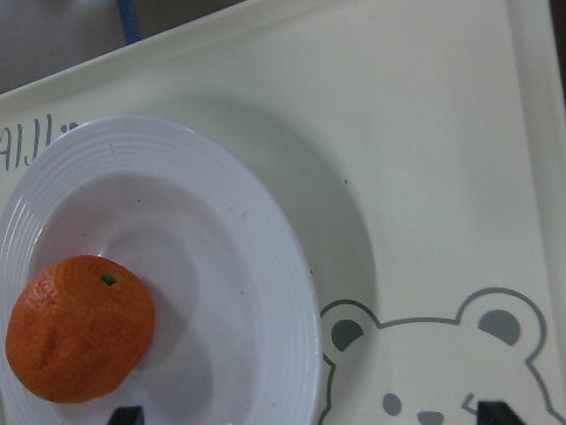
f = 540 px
(1) Say the depth of the orange. [inches] No need to be exact.
Solution: About 11 inches.
(2) How wide does the orange measure? [inches] No need to be exact.
Solution: About 3 inches.
